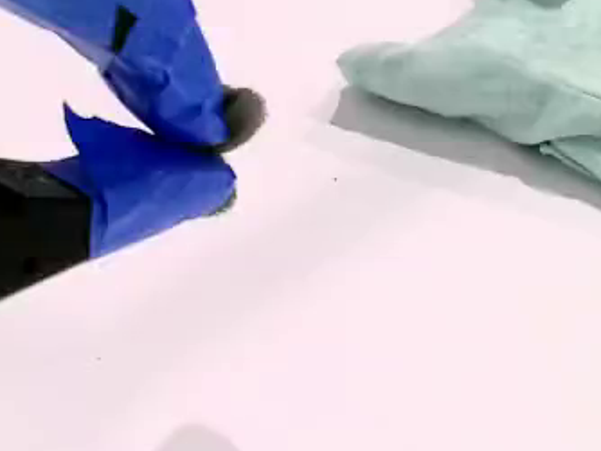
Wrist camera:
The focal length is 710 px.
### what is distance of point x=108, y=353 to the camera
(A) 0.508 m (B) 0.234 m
(B)

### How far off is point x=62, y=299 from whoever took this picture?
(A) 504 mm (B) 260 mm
(B)

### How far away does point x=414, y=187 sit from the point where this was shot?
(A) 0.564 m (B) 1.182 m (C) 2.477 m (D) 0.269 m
(D)

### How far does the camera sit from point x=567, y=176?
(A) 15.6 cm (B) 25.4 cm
(B)

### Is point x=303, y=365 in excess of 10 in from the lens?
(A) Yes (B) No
(B)

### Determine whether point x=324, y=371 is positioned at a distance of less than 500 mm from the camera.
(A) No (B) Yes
(B)

